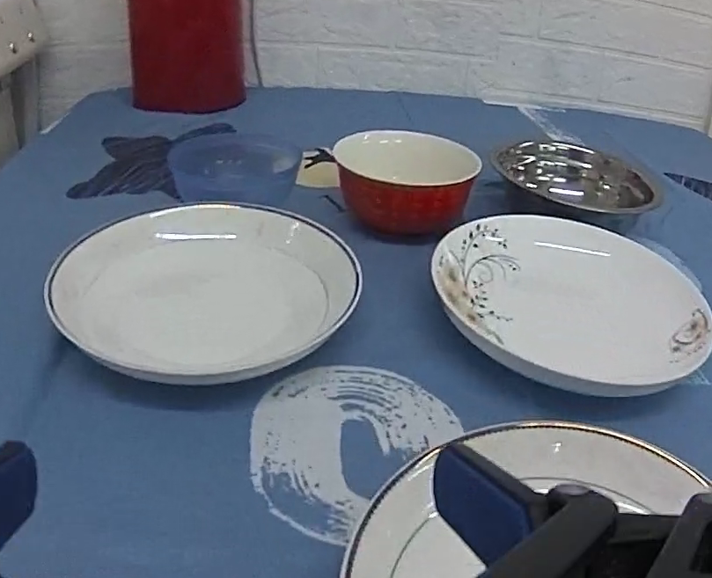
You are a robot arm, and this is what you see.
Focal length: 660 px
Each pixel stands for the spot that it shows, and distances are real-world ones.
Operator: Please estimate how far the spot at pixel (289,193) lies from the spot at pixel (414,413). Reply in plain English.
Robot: The distance from the spot at pixel (289,193) to the spot at pixel (414,413) is 207 mm.
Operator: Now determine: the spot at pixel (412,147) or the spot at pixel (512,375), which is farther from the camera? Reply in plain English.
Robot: From the camera's viewpoint, the farther of the spot at pixel (412,147) and the spot at pixel (512,375) is the spot at pixel (412,147).
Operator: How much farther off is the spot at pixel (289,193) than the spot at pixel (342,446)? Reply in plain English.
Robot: The range offset of the spot at pixel (289,193) beyond the spot at pixel (342,446) is 170 mm.
